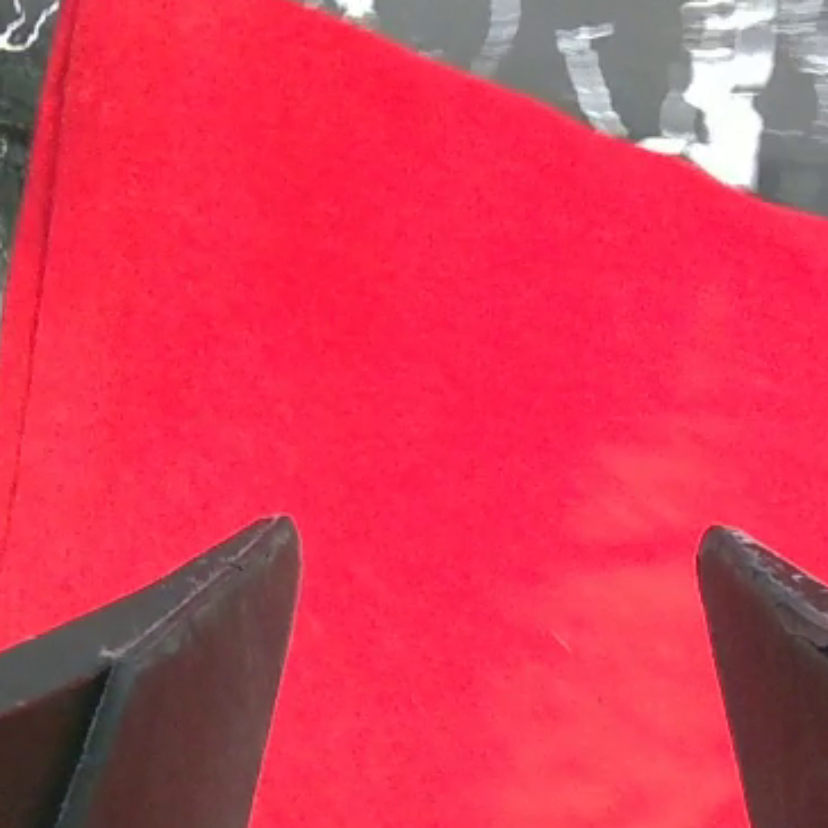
The lateral shift required before the jaws line up with the red cloth at pixel column 337, row 285 is 0.053 meters left.
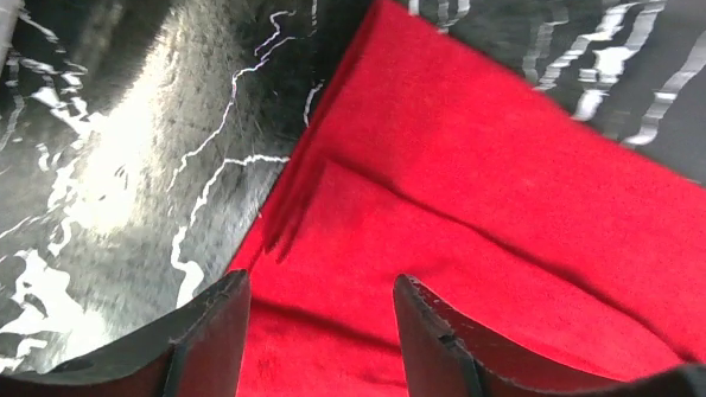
The lateral shift required before the jaws line up with the red cloth at pixel column 436, row 171 is 0.042 meters right.
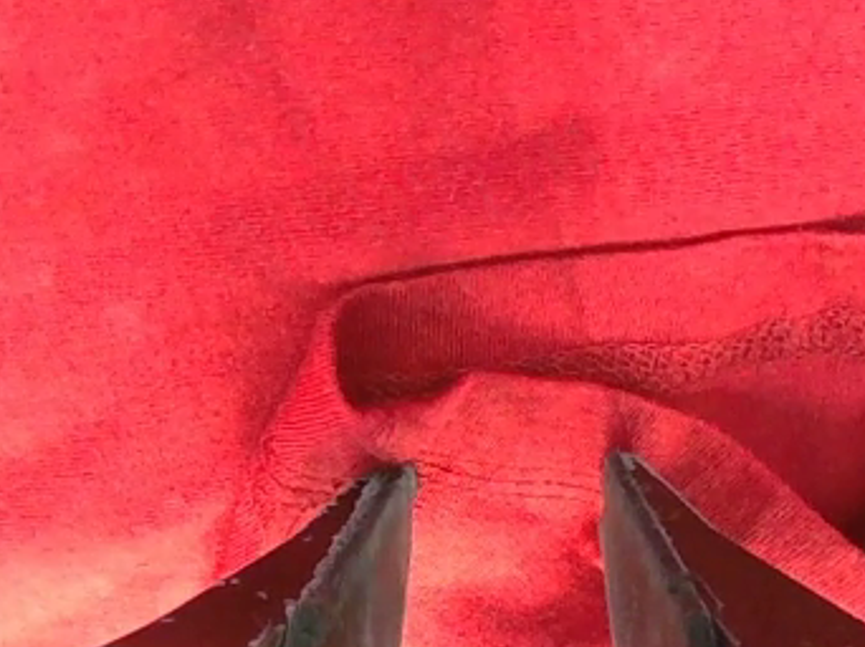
The lateral shift required before the jaws line up with the red cloth at pixel column 213, row 122 is 0.031 meters left.
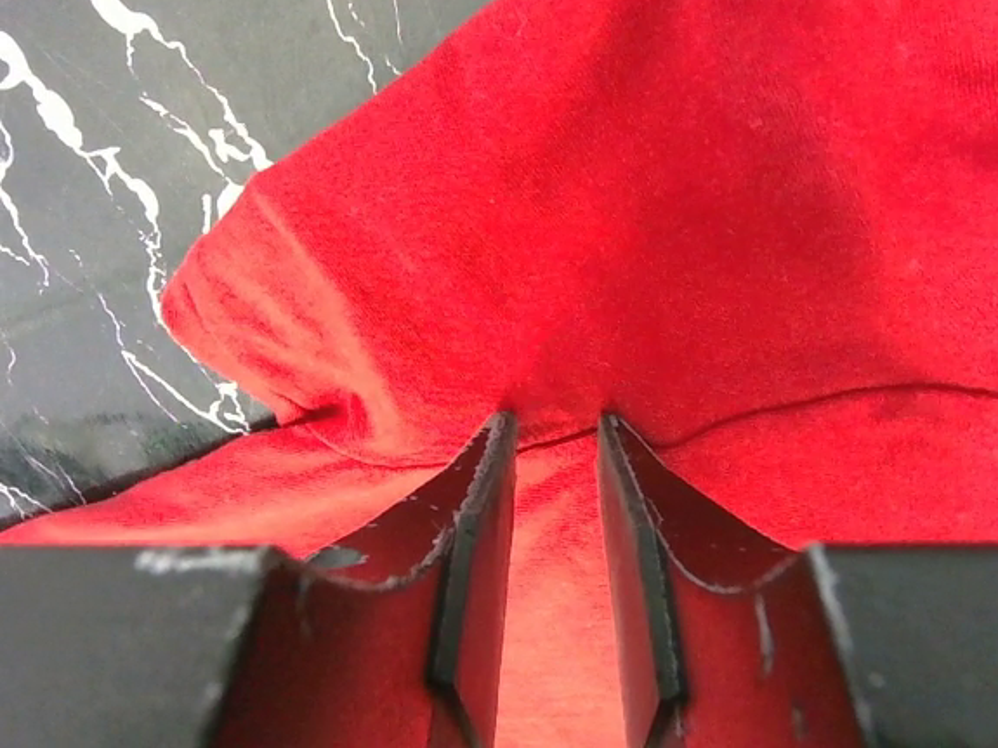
The lateral shift required before the jaws line up with the red cloth at pixel column 750, row 184 is 0.036 meters right.
